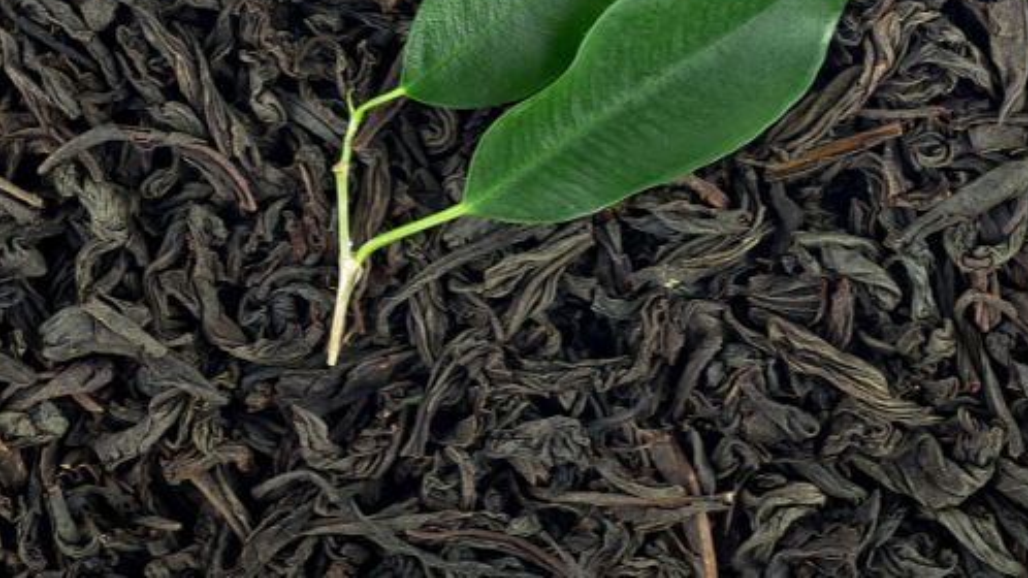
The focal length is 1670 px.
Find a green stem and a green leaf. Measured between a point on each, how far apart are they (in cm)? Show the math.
Green stem: pixel (345, 215), depth ≈ 18.4 cm
Green leaf: pixel (676, 79), depth ≈ 17.3 cm
Offset in the image plane ≈ 3.9 cm
Depth offset = 18.4 - 17.3 = 1.1 cm
Straight-line distance = sqrt(offset in the image plane^2 + depth offset^2) = sqrt(3.9^2 + 1.1^2) = 4.1 cm
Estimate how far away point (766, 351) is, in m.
0.192
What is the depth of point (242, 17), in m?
0.190
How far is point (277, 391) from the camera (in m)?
0.192
